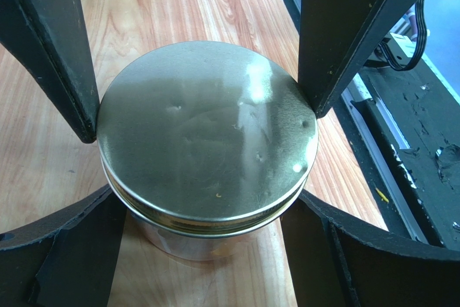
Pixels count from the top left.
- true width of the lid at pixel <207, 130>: 8.1cm
